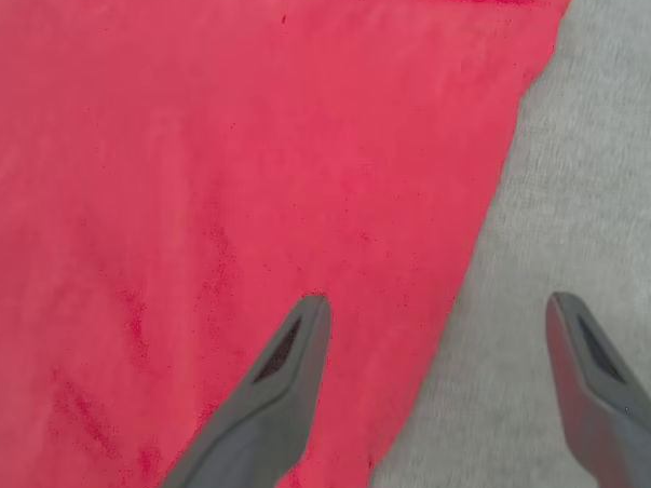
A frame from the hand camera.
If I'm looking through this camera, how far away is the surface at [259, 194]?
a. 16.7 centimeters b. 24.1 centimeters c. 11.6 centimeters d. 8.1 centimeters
b. 24.1 centimeters
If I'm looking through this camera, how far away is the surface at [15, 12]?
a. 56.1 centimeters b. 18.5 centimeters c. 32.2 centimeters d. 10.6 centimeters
c. 32.2 centimeters
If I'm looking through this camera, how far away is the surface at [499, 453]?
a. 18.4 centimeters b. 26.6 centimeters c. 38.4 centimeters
a. 18.4 centimeters
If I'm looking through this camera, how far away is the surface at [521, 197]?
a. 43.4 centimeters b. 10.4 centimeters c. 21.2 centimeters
c. 21.2 centimeters
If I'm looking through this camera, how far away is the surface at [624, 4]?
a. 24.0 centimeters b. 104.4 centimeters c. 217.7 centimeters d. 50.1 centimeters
a. 24.0 centimeters
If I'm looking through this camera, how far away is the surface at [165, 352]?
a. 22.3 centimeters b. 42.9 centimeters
a. 22.3 centimeters
